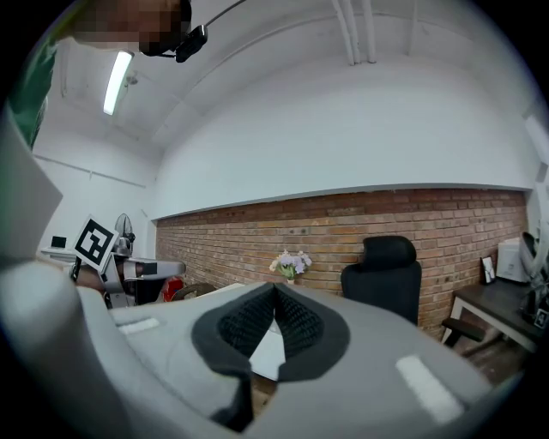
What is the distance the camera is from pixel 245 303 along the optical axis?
0.074 m

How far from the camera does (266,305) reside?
94mm

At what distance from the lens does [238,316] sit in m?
0.067

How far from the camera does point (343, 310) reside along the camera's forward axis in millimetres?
62

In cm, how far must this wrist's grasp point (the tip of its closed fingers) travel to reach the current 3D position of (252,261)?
97.6

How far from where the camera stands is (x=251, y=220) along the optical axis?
1.078m

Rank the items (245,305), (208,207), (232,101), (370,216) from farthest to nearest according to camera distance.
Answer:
(232,101) → (208,207) → (370,216) → (245,305)

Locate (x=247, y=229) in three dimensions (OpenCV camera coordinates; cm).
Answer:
(-24.4, 9.5, 108.5)

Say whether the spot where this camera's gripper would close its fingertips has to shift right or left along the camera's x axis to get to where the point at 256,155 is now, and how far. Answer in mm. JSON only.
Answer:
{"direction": "left", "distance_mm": 148}

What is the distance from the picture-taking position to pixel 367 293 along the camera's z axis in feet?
1.684

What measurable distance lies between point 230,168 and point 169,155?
93.09 inches

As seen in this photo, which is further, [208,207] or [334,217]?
[208,207]

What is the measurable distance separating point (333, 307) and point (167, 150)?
12.708ft

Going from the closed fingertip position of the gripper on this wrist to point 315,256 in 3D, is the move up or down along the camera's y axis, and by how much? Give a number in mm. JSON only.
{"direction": "down", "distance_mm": 202}

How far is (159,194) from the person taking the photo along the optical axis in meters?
2.002

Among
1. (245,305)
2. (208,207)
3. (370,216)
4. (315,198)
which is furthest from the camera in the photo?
(208,207)

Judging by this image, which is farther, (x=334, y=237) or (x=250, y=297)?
(x=334, y=237)

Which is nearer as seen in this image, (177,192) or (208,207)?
(208,207)

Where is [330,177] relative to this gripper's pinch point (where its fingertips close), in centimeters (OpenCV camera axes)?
(32.7, -29.4, 59.8)

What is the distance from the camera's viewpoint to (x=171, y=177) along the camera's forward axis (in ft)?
5.965

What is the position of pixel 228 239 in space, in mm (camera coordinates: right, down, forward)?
(-445, 202, 1165)

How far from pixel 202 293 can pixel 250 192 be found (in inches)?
42.28

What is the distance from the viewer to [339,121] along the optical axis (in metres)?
0.718

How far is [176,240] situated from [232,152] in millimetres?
1565

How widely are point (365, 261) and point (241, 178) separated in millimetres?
1013

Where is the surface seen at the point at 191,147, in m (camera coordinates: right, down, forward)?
(-1.284, -1.074, 1.623)

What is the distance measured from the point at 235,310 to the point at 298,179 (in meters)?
0.801
